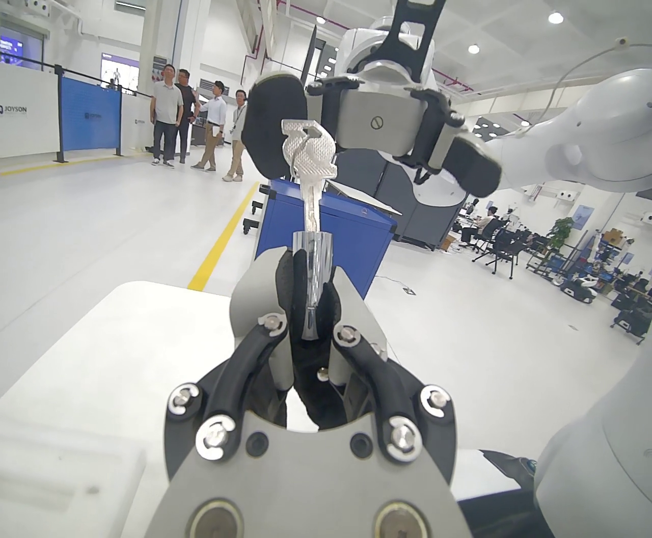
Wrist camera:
Question: Tell me the distance between the camera and the silver key at (309, 153).
Answer: About 0.12 m.

Question: So how far away from us is the spot at (196, 141) in this picture?
Answer: Around 5.21 m.

Question: Depth estimate for the spot at (168, 175), please.
Answer: It's 3.84 m away.

Question: Along the optical axis, what's the offset from the spot at (530, 72) to the spot at (217, 60)?
Answer: My estimate is 1.37 m.

Question: Do you think the spot at (423, 378) or the spot at (225, 28) is closer to the camera?
Answer: The nearer one is the spot at (423, 378).

Question: Report the depth value at the spot at (202, 289).
Answer: I'd say 1.59 m.

